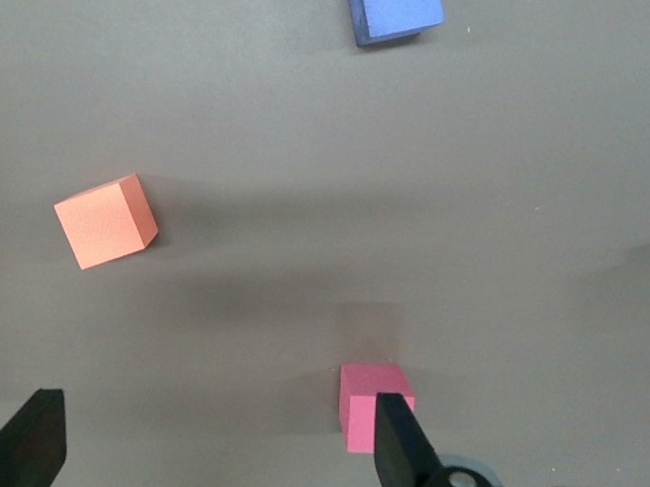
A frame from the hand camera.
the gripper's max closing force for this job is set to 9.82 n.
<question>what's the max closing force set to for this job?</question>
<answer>it's set to 9.82 n.</answer>
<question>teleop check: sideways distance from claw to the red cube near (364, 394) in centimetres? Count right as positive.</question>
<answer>+10.8</answer>
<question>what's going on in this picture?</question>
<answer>a gripper with two black fingers is above a plain grey surface with a few coloured blocks spread out on it.</answer>
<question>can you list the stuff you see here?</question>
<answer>an orange block, a pink block, a blue block partly cut off at the top, and two black gripper fingers on a grey surface.</answer>
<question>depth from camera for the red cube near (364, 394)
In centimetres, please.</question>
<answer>47.1</answer>
